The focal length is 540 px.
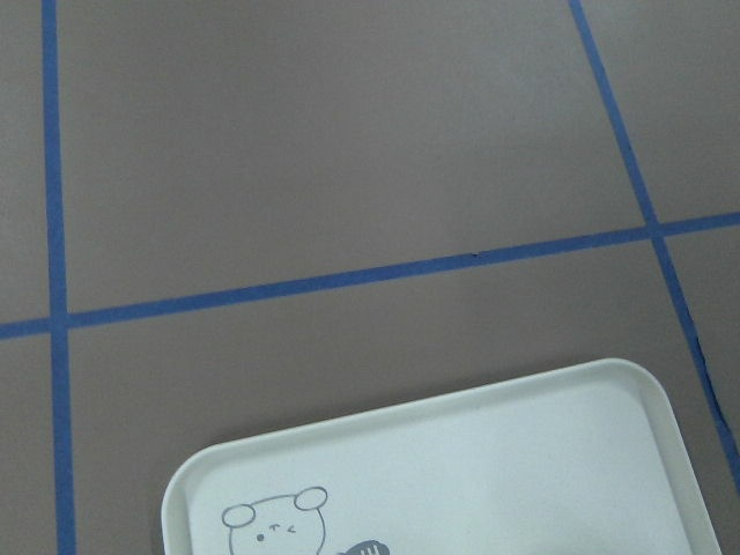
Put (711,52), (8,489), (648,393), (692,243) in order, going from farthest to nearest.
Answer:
(711,52)
(692,243)
(648,393)
(8,489)

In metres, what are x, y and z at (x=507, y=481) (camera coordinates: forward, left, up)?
(0.327, -0.083, -0.122)

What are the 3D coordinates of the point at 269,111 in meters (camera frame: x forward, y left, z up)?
(0.378, 0.071, 0.119)

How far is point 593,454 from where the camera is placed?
33.6cm

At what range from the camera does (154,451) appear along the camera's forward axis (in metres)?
0.314

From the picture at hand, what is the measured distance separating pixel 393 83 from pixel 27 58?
25.7 cm

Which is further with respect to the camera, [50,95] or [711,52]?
[711,52]

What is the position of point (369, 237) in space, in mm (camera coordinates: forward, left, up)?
(361, 1, 29)

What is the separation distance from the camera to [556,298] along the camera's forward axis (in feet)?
1.187

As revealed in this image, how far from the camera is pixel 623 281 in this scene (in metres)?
0.370

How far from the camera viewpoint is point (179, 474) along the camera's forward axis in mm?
302

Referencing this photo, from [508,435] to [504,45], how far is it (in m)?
0.288

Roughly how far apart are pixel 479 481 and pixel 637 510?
100 millimetres

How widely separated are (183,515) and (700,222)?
1.293 ft

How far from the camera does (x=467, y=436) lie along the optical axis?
1.090 feet

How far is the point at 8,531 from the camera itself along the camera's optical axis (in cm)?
29.6

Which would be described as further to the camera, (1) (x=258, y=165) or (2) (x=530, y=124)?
(2) (x=530, y=124)

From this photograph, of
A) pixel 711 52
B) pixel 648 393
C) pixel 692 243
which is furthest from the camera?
pixel 711 52

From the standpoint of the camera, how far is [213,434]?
31.9cm

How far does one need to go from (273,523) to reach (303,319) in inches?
4.72

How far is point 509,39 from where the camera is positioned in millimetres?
414

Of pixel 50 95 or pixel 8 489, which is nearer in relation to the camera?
pixel 8 489

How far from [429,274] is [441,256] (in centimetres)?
1.6
